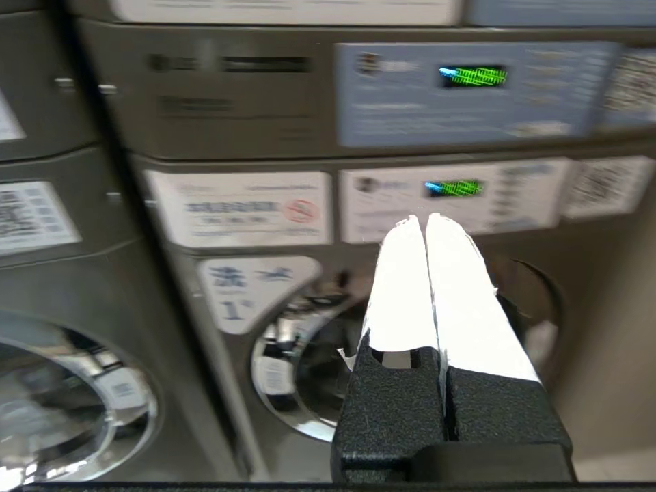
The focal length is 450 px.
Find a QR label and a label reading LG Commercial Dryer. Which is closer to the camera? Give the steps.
QR label: at (611, 182), depth ≈ 62.1 cm
Label reading LG Commercial Dryer: at (238, 209), depth ≈ 51.7 cm
Depths: 51.7 < 62.1
Closer: label reading LG Commercial Dryer
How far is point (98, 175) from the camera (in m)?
0.511
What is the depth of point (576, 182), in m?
0.601
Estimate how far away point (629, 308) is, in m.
0.790
